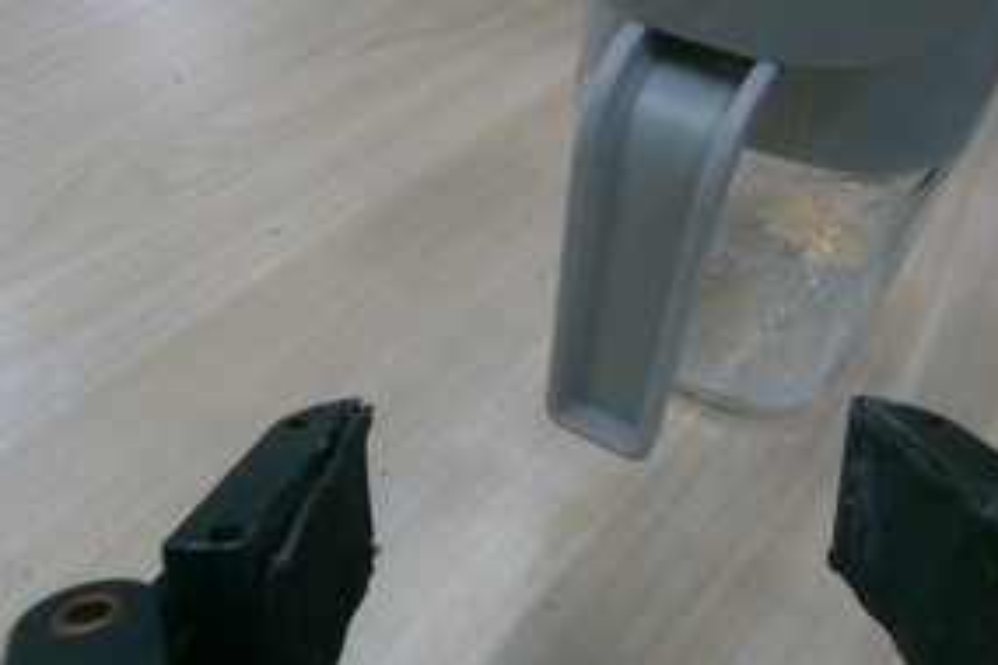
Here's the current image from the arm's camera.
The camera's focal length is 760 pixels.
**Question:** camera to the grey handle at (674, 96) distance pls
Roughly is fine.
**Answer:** 11 centimetres

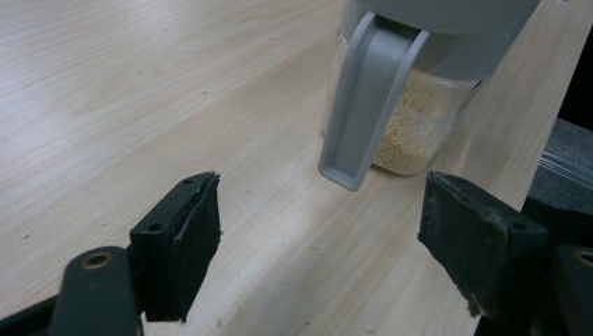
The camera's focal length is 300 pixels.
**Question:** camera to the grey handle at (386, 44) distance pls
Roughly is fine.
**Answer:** 10 centimetres

